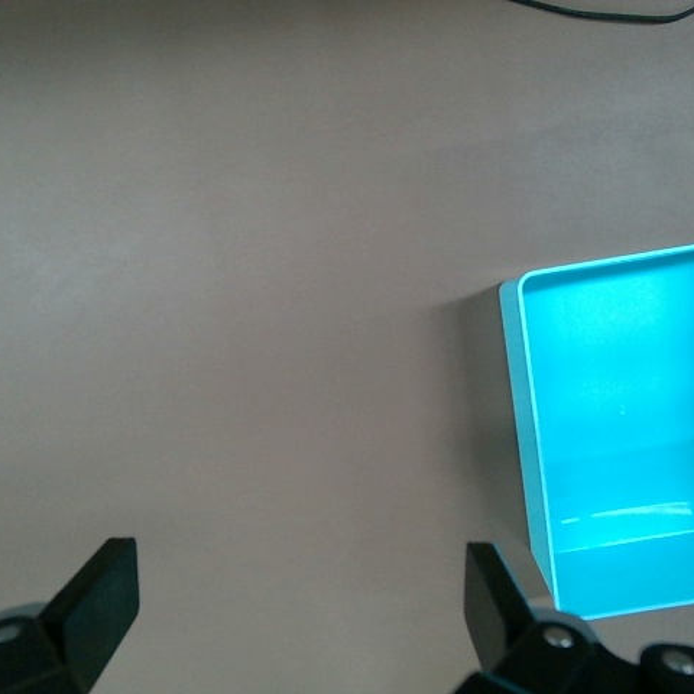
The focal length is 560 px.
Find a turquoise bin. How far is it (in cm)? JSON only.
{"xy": [655, 362], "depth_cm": 57.9}
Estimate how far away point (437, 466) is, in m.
0.594
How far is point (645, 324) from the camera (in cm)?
57.4
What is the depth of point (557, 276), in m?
0.566
